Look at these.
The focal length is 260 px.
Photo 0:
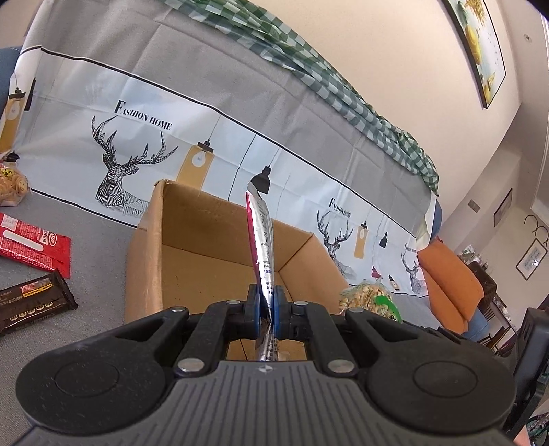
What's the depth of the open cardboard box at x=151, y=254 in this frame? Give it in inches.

7.9 inches

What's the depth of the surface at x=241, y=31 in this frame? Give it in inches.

16.6 inches

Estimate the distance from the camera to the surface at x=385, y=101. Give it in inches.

32.8 inches

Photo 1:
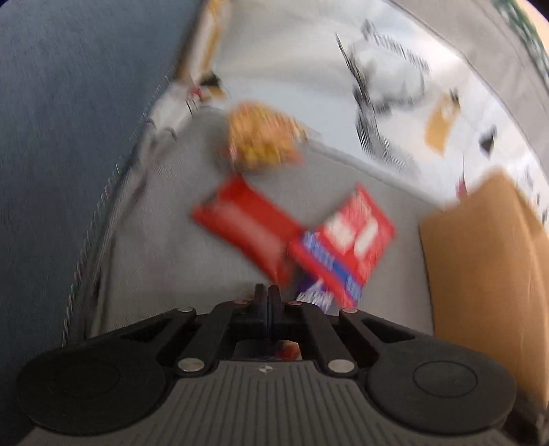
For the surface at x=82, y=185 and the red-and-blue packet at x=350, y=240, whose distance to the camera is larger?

the red-and-blue packet at x=350, y=240

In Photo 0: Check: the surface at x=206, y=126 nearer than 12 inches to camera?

no

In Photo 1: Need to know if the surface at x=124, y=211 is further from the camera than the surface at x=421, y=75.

no

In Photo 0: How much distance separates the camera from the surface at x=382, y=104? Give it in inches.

32.9 inches

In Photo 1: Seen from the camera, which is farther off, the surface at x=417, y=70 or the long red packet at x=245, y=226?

the surface at x=417, y=70

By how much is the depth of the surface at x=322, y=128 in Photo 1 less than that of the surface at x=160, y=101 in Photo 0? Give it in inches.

5.7 inches

